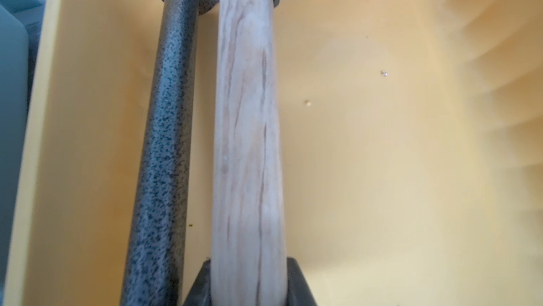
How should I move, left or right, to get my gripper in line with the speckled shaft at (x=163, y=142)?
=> left
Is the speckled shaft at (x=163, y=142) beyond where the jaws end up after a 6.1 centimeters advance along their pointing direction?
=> no
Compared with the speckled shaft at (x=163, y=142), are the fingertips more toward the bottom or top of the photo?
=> bottom
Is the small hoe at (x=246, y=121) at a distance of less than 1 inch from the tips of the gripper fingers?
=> no
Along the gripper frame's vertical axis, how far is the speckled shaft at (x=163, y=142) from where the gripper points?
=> 4.4 centimeters up
